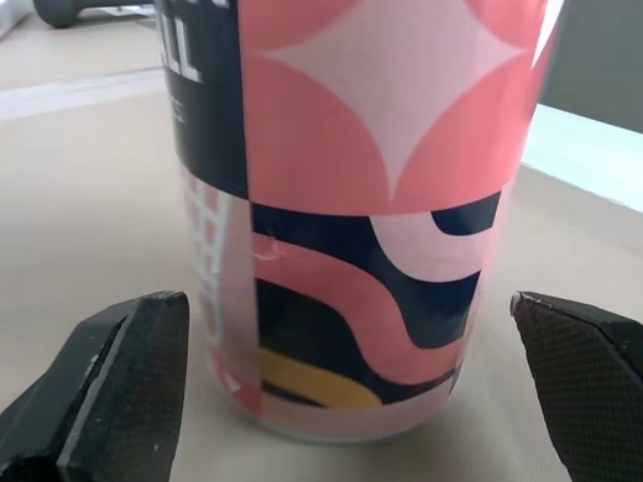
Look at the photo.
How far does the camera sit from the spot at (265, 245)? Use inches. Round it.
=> approximately 3 in
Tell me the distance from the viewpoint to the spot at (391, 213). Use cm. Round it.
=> approximately 7 cm
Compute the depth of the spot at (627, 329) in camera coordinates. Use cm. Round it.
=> approximately 7 cm
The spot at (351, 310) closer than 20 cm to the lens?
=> yes
